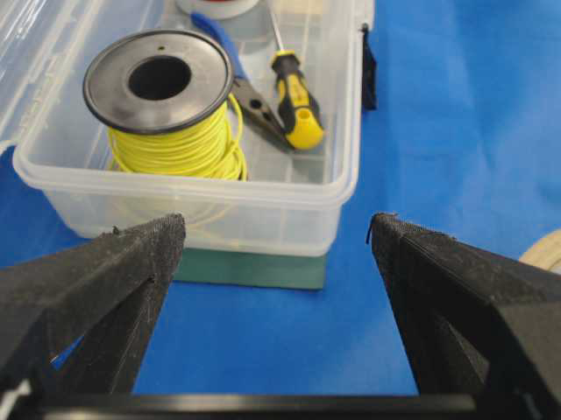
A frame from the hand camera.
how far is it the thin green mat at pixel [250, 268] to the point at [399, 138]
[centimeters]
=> 14.6 centimeters
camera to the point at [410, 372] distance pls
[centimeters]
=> 29.7 centimeters
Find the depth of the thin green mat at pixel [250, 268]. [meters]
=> 0.333 meters
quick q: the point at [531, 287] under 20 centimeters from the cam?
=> Yep
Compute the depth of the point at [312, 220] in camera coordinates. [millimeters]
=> 299 millimeters
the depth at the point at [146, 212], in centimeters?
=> 31.0 centimeters
